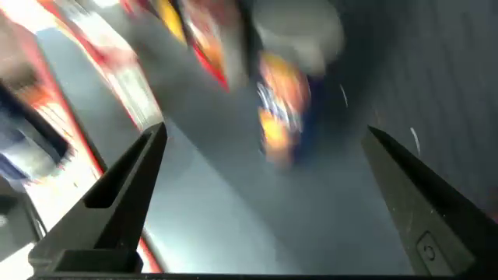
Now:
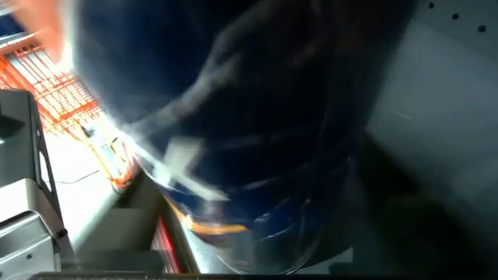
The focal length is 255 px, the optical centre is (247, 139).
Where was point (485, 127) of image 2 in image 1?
[321, 180]
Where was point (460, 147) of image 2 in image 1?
[308, 194]
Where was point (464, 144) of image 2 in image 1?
[311, 192]
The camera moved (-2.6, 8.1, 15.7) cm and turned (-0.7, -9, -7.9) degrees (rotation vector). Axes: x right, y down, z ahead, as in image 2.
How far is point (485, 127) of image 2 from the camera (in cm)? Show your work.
Same point in image 1: (321, 180)
Lens distortion: small
Corrected for the turn = (321, 180) rotated by (0.7, 9, 7.9) degrees = (360, 192)
Disparity in x = 360 − 485 = -125 px
Pixels from centre = 360 − 247 = 113 px
Depth = (focal length × move right − pixels from centre × move ahead) ÷ disparity = (255 × (-2.6) − 113 × 15.7) ÷ (-125) = (-663 − 1774.1) ÷ (-125) = -2437.1 ÷ (-125) = 19.5 cm
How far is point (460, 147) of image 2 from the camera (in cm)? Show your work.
Same point in image 1: (308, 194)
Lens distortion: small
Corrected for the turn = (308, 194) rotated by (0.7, 9, 7.9) degrees = (343, 204)
Disparity in x = 343 − 460 = -117 px
Pixels from centre = 343 − 247 = 96 px
Depth = (focal length × move right − pixels from centre × move ahead) ÷ disparity = (255 × (-2.6) − 96 × 15.7) ÷ (-117) = (-663 − 1507.2) ÷ (-117) = -2170.2 ÷ (-117) = 18.5 cm
